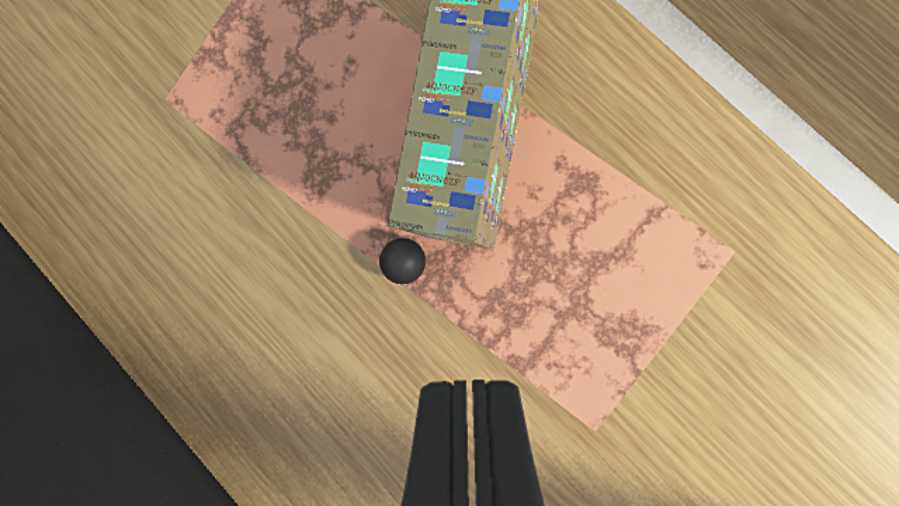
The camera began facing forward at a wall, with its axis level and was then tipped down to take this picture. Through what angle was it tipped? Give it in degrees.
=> 81°
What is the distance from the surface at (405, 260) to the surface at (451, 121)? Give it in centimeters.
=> 16.3 centimetres
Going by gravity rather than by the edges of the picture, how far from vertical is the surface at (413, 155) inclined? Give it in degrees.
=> 90°
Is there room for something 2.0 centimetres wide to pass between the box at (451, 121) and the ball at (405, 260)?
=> no
